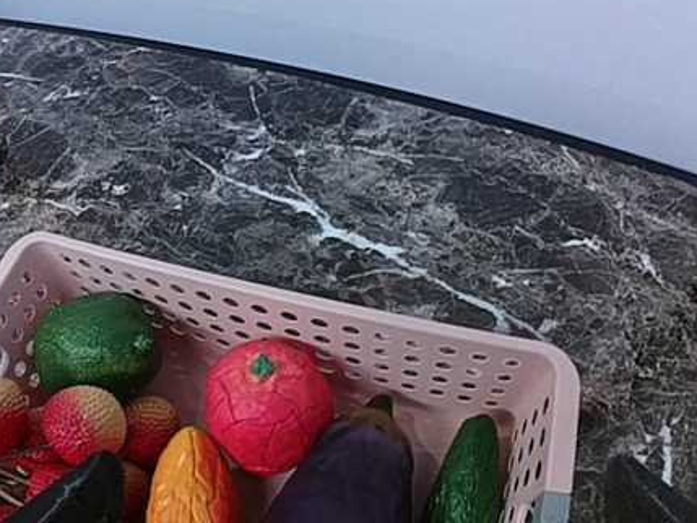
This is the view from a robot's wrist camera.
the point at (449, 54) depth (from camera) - 43cm.
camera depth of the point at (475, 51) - 42cm.
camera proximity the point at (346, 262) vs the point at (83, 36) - The point at (346, 262).
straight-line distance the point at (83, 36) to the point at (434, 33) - 40cm.
